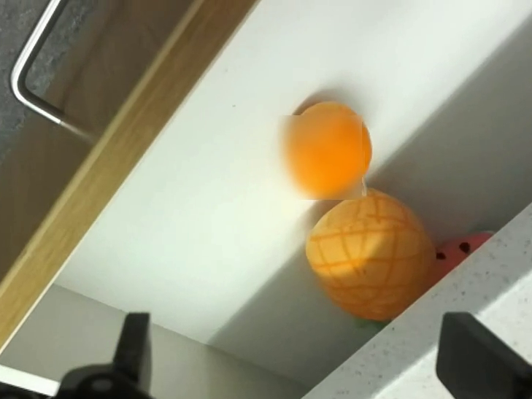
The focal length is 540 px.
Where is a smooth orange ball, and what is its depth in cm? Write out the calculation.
Location: (330, 149)
Edges: (326, 101), (326, 200)
Apparent span = 200 - 101 = 99 px
Actual span ≈ 6.1 cm
Depth = focal length × actual span / apparent span = 540 × 6.1 / 99 = 33.3 cm
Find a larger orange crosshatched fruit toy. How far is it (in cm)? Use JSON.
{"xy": [369, 254], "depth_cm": 33.8}
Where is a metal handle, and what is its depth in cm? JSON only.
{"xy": [18, 74], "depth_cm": 28.5}
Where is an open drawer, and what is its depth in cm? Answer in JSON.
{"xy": [187, 225], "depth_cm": 38.3}
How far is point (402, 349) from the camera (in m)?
0.287
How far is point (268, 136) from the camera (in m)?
0.351
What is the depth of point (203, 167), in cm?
35.6
